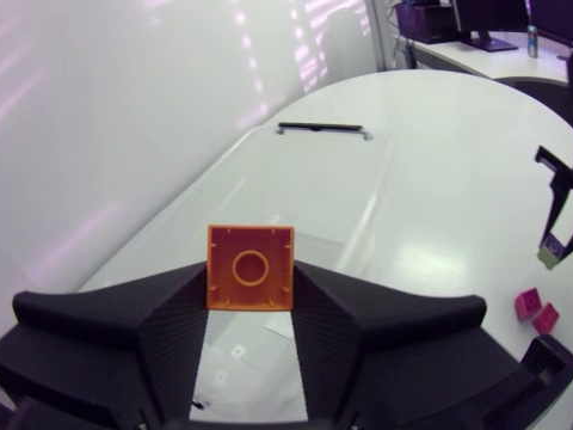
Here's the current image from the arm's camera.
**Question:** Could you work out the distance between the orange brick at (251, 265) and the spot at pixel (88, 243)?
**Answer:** 539 millimeters

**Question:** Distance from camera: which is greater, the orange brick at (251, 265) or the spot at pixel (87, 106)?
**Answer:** the spot at pixel (87, 106)

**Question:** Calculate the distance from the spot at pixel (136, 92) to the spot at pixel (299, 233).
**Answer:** 425 millimeters

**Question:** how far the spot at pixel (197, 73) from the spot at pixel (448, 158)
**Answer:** 579 millimeters

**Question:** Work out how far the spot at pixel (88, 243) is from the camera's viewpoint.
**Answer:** 457 millimeters

